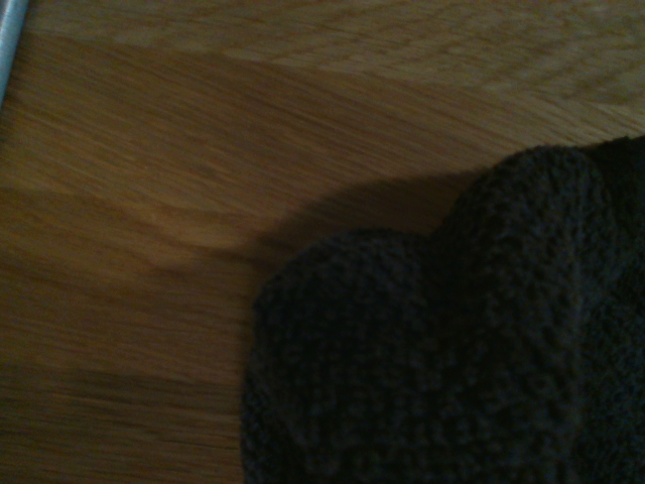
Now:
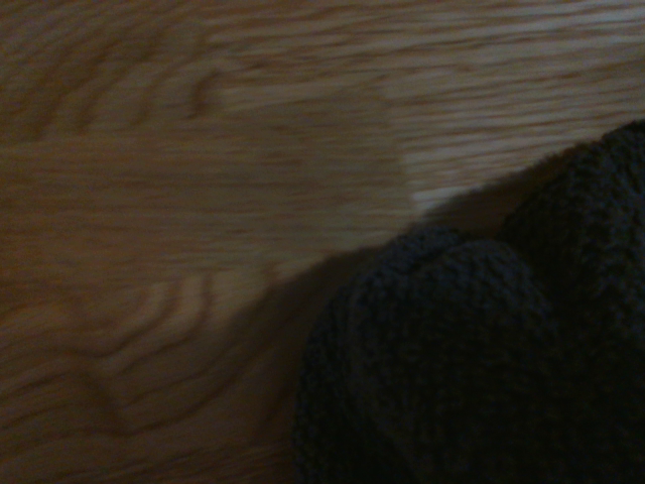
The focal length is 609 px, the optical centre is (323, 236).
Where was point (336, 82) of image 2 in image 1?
out of view
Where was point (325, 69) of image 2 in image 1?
out of view
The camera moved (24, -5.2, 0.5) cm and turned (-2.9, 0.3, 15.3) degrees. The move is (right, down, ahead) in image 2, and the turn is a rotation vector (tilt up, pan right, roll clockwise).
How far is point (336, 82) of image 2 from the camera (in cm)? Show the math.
In image 1: out of view, so can't triangulate
Estimated depth ≈ 19.7 cm
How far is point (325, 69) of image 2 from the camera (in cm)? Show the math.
In image 1: out of view, so can't triangulate
Estimated depth ≈ 19.7 cm
